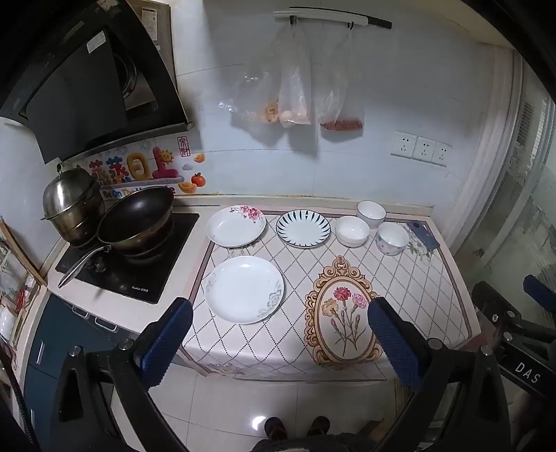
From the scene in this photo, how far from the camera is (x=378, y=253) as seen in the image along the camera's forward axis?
0.626 meters

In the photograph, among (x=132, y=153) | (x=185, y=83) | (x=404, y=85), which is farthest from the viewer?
(x=132, y=153)

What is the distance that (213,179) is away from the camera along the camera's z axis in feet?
2.467

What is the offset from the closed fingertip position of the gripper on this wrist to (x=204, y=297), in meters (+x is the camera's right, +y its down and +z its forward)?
(-0.186, 0.120, 0.361)

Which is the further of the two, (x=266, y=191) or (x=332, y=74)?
(x=266, y=191)

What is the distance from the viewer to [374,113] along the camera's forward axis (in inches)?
20.74

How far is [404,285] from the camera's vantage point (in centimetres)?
53.6

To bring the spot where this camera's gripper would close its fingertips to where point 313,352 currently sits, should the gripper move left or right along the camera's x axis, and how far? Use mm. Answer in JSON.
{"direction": "right", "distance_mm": 75}

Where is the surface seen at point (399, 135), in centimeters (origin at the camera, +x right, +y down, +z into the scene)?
(39.1, -32.7, 56.3)

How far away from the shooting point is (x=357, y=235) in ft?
2.158

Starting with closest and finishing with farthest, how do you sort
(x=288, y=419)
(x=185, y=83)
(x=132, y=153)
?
(x=185, y=83) < (x=132, y=153) < (x=288, y=419)

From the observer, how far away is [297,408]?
83.7 cm

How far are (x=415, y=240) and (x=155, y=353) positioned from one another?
31.80 inches

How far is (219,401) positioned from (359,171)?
4.182ft

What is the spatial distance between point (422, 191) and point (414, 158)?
6.38 inches

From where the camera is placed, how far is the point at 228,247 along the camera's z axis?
25.78 inches

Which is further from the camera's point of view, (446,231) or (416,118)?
(446,231)

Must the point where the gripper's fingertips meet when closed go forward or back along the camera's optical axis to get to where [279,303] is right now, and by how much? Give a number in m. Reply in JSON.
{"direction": "forward", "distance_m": 0.387}

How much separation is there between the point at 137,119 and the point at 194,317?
61.4 cm

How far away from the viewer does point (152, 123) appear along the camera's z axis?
50.2 centimetres

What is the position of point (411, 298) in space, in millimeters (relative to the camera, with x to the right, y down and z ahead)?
(372, 178, 502)

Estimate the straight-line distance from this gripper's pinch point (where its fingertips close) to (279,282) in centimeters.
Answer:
42.5

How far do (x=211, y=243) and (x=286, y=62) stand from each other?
583 mm

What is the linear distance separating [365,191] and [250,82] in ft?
1.786

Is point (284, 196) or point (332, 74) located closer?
point (332, 74)

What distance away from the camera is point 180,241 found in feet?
2.211

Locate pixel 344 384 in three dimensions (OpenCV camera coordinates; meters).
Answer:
(0.235, 0.542, 0.613)
